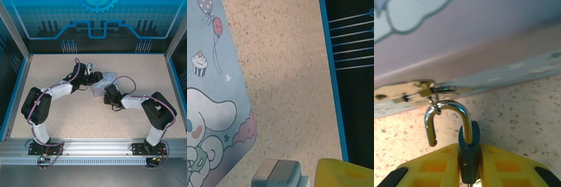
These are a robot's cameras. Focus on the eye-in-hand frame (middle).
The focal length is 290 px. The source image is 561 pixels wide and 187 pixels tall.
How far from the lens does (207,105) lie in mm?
181

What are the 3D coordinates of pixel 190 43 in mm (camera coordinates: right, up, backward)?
(-55, 30, -170)

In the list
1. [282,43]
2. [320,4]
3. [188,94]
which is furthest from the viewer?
[320,4]

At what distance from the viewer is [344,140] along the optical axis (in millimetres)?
696

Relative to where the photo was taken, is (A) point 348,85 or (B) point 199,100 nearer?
(B) point 199,100

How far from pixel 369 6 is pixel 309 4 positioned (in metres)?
0.153

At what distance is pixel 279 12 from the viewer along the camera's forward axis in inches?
17.60

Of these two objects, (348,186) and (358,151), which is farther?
(358,151)

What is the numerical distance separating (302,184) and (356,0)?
555 mm

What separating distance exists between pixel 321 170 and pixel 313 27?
1.631 ft

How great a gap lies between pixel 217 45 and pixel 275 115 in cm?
22.9

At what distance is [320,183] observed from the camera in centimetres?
9.4

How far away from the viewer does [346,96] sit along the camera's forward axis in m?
0.687

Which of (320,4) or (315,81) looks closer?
(315,81)

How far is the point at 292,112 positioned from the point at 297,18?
166 millimetres

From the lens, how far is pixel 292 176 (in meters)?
0.173

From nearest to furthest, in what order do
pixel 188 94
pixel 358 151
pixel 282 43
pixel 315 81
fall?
pixel 188 94 < pixel 282 43 < pixel 315 81 < pixel 358 151

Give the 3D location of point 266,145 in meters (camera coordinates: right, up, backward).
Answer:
(-0.019, -0.067, -0.384)

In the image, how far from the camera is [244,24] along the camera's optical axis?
36.0 cm

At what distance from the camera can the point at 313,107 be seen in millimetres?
530

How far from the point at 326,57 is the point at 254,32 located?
0.882 feet

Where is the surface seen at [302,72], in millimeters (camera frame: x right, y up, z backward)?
(35, 36, -501)

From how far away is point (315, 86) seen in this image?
0.549 m
